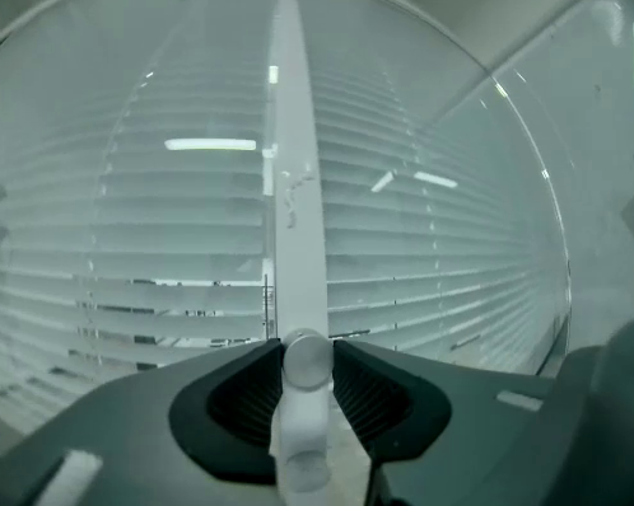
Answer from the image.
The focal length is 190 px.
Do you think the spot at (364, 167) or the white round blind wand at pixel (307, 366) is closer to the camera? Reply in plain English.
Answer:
Looking at the spot at (364, 167) and the white round blind wand at pixel (307, 366), the camera sits closer to the white round blind wand at pixel (307, 366).
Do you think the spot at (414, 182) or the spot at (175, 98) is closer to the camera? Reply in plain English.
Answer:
Looking at the spot at (414, 182) and the spot at (175, 98), the camera sits closer to the spot at (175, 98).
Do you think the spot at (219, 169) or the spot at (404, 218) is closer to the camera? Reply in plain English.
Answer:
Looking at the spot at (219, 169) and the spot at (404, 218), the camera sits closer to the spot at (219, 169).
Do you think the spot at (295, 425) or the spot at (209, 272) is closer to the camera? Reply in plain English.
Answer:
Looking at the spot at (295, 425) and the spot at (209, 272), the camera sits closer to the spot at (295, 425).
